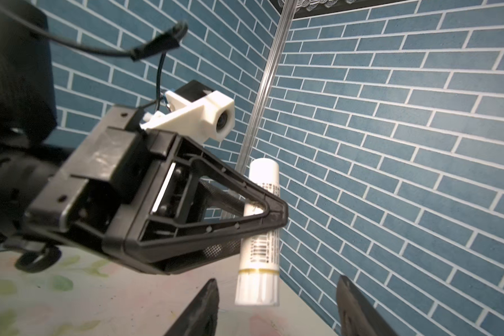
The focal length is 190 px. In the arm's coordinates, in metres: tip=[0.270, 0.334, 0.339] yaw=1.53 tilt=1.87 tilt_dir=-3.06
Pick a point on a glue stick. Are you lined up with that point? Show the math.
Glue stick: pixel (260, 249)
Where the gripper would land, going straight down: (263, 310)
Offset right in the image: about -0.010 m
Offset up in the image: about 0.019 m
Image right, in the arm's axes = (cos(yaw), sin(yaw)) = (cos(1.53), sin(1.53)) = (0.041, 0.999)
Image up, in the arm's axes = (-sin(yaw), cos(yaw)) = (-0.999, 0.041)
Move = offset right * image right + offset up * image up = -0.010 * (0.041, 0.999) + 0.019 * (-0.999, 0.041) = (-0.019, -0.009) m
New position = tip + move = (0.270, 0.334) + (-0.019, -0.009) = (0.251, 0.325) m
Distance to move = sqrt((-0.019)^2 + (-0.009)^2) = 0.021 m
Lined up (within 0.02 m)? 0.021 >= 0.02, so no
